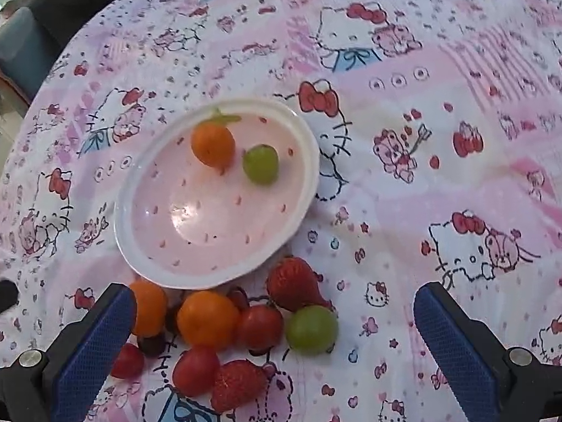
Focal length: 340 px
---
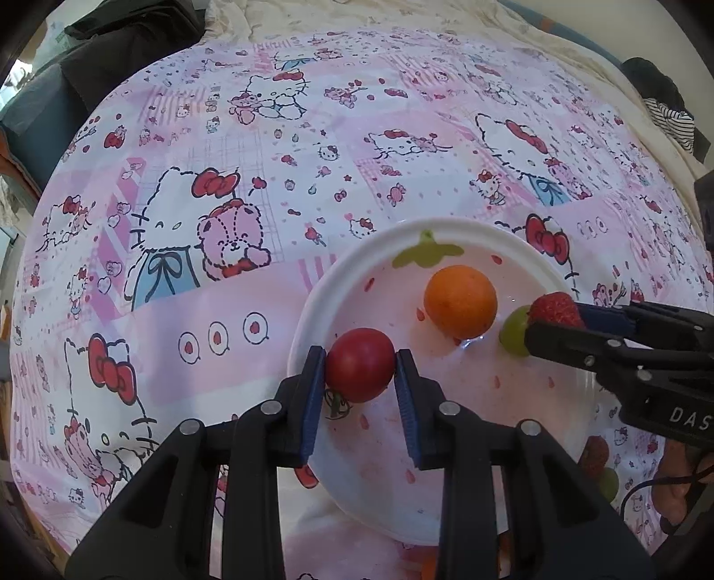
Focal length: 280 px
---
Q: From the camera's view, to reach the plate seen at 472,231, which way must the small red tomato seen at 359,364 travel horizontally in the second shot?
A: right
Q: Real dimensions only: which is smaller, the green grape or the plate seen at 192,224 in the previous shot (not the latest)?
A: green grape
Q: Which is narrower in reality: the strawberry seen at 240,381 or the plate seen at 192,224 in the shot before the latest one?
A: strawberry
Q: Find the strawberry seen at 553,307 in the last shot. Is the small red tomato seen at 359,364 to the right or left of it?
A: left
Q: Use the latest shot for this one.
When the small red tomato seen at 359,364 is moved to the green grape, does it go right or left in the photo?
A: right
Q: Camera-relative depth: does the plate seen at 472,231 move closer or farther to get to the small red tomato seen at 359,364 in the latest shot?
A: closer
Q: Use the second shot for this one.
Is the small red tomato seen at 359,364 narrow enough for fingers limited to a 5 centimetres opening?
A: Yes
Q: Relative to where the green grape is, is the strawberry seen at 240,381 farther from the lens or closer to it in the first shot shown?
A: closer
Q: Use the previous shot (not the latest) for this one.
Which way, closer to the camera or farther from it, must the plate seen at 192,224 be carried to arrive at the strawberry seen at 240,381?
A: closer
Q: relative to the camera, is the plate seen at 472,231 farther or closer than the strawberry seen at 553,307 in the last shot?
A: farther
